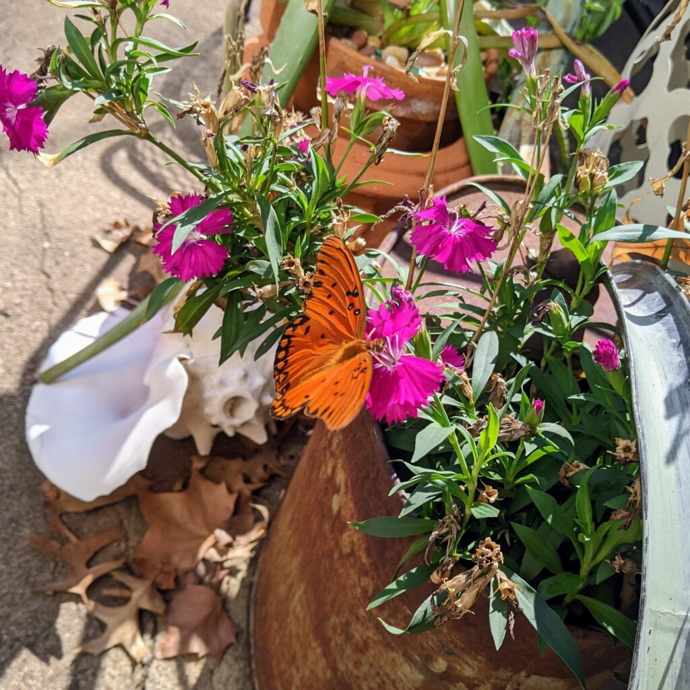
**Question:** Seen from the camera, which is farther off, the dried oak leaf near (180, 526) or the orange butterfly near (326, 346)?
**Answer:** dried oak leaf

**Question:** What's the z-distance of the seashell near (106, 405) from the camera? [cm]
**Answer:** 63

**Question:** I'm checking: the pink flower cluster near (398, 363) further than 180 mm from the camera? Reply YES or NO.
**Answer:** YES.

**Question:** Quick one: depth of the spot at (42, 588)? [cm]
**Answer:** 58

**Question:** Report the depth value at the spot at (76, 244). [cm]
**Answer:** 74

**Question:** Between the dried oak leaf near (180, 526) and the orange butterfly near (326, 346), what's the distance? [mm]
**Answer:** 254

